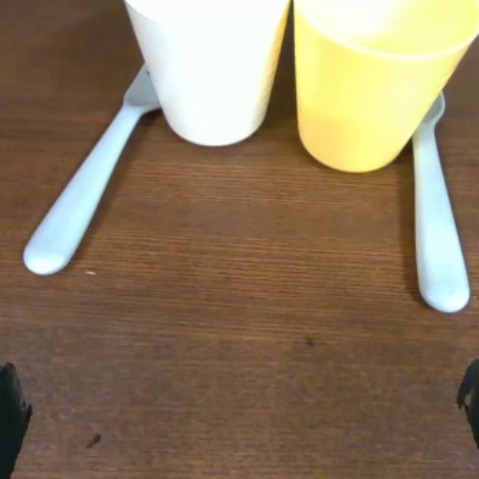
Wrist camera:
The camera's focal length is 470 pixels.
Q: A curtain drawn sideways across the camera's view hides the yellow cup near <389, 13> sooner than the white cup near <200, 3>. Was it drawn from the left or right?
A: right
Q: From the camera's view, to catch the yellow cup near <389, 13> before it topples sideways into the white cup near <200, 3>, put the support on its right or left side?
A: left
